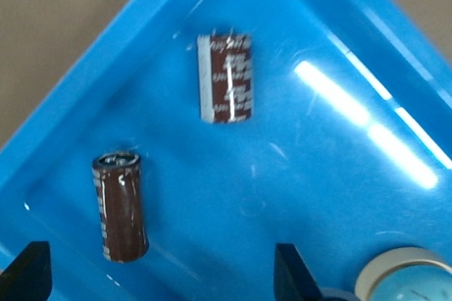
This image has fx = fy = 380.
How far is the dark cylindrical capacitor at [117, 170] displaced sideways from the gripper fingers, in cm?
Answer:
left 2.9 centimetres
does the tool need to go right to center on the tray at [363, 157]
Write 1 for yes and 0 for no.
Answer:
1
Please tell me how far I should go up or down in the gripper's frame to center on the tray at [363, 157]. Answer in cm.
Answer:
up 3.3 centimetres
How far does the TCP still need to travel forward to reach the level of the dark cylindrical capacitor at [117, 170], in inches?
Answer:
~2.1 inches
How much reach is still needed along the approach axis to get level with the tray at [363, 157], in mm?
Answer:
~72 millimetres
